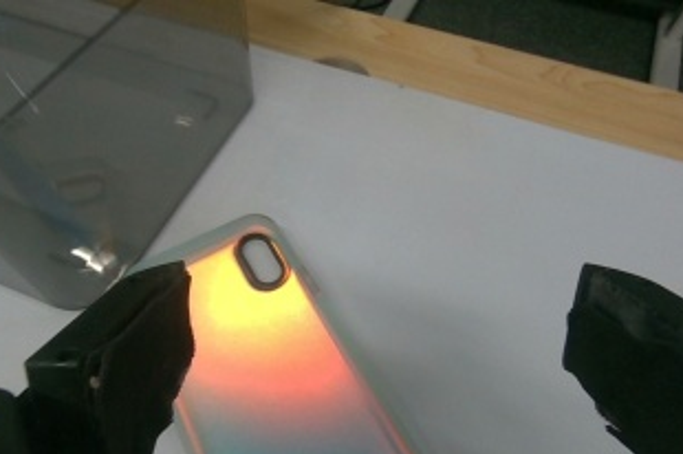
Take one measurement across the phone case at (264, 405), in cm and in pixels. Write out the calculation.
Real span ≈ 6.9 cm
Edge pixels: (192, 450), (347, 356)
Span in pixels = sqrt((347 - 192)^2 + (450 - 356)^2) = 181 px
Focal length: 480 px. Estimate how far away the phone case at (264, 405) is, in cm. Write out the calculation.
Distance = focal length * real span / span in pixels = 480 * 6.9 / 181 = 18.3 cm
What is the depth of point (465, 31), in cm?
136.7
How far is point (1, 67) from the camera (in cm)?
28.9
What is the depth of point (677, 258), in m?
0.230
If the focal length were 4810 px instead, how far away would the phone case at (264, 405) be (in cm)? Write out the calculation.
Distance = focal length * real span / span in pixels = 4810 * 6.9 / 181 = 183.4 cm
